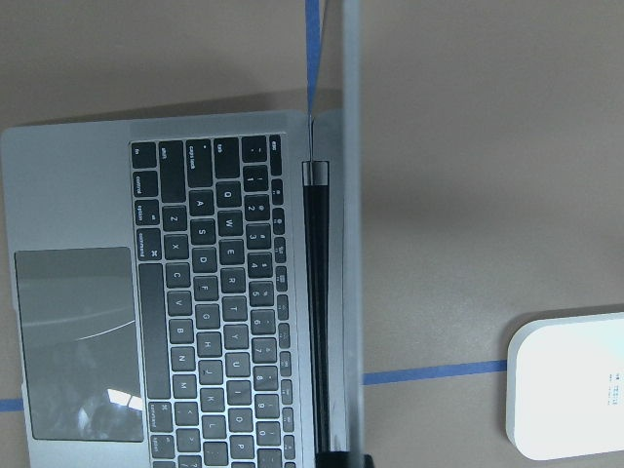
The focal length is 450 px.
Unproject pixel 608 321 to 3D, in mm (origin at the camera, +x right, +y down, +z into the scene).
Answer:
(243, 70, 369)

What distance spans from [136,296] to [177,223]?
63 millimetres

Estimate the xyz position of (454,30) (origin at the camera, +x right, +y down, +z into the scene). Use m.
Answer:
(0.106, -0.152, 0.335)

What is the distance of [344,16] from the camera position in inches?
4.81

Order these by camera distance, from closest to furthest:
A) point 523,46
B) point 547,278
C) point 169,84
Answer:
1. point 169,84
2. point 523,46
3. point 547,278

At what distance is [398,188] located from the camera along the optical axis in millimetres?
345

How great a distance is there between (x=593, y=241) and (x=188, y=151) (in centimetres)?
32.9

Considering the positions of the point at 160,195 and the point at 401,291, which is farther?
the point at 401,291

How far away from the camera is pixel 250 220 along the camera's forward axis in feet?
1.08

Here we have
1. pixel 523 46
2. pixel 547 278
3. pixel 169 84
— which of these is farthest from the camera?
pixel 547 278

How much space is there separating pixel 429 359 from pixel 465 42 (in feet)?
0.81

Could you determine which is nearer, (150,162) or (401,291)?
(150,162)

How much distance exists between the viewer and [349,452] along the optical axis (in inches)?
5.35

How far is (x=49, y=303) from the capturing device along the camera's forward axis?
330 mm

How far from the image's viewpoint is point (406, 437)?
37.6 centimetres

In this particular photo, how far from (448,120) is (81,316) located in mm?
311

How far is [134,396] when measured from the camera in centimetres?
34.3

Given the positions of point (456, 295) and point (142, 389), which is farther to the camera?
point (456, 295)

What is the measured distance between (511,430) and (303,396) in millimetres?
182

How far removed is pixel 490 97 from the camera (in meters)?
0.34

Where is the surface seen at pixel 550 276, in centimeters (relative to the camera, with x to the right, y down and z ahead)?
(19.6, 3.3, 37.2)

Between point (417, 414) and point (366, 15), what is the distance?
1.034 feet

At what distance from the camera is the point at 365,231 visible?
0.35 meters
